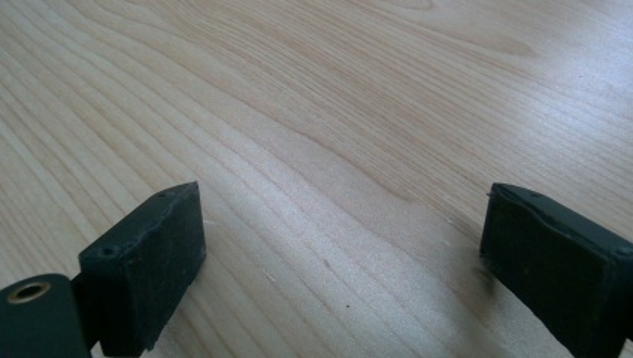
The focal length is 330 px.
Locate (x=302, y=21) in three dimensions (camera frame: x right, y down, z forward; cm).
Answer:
(-0.6, -7.3, 15.0)

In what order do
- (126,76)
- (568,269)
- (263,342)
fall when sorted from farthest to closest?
(126,76) > (263,342) > (568,269)

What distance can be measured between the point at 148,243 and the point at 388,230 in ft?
0.224

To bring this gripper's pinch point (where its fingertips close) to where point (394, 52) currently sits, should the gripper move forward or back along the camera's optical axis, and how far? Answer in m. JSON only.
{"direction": "forward", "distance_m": 0.028}

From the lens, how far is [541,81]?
0.435 ft

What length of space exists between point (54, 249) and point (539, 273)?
13.2 centimetres

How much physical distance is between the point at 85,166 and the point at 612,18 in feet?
0.766

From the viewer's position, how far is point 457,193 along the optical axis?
4.28 inches

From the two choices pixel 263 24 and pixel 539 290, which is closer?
pixel 539 290

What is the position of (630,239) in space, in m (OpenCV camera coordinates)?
(0.098, 0.019, 0.100)

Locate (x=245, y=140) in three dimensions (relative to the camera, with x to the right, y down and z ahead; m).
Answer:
(-0.026, -0.014, 0.119)

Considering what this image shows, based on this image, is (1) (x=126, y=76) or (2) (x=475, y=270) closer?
(2) (x=475, y=270)

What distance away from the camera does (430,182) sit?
0.362 ft

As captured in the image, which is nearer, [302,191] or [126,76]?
[302,191]

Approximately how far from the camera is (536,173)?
112 millimetres

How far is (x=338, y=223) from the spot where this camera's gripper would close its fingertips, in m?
0.012

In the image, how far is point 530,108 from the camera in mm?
126

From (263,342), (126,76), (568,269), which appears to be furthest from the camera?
(126,76)

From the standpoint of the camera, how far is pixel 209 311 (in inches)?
3.59

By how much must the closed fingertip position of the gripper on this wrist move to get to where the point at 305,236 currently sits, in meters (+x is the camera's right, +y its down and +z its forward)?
(-0.012, 0.012, -0.011)

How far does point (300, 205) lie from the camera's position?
10.7cm

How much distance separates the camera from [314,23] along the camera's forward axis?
0.150 meters

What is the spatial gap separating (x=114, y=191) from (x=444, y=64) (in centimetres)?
13.6

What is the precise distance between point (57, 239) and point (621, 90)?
0.214 metres

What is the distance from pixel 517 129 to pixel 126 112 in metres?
0.150

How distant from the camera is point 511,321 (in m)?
0.090

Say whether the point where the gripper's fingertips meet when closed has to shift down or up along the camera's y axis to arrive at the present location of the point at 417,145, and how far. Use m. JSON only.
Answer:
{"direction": "up", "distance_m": 0.019}
